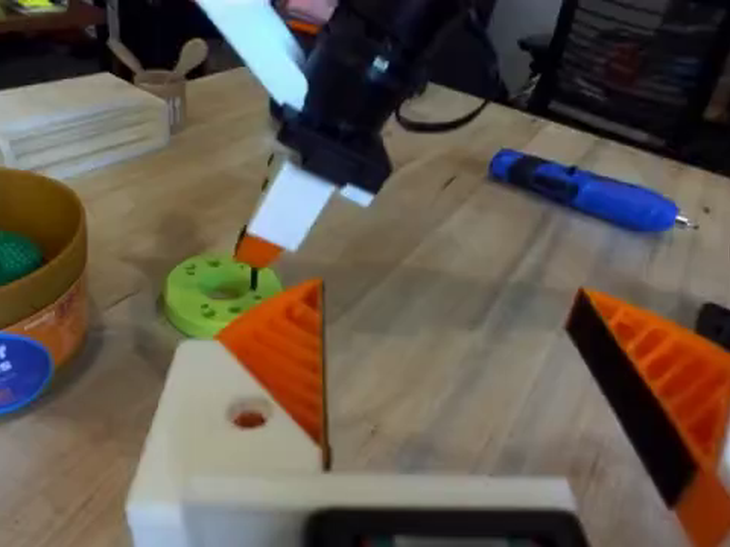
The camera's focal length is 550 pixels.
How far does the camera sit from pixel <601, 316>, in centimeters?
16.3 cm

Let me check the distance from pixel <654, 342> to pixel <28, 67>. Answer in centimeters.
330.0 cm

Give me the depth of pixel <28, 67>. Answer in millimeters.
2705 mm

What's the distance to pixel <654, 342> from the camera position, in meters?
0.151 m

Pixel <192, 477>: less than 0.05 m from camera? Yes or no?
No

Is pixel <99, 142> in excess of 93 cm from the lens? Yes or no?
No

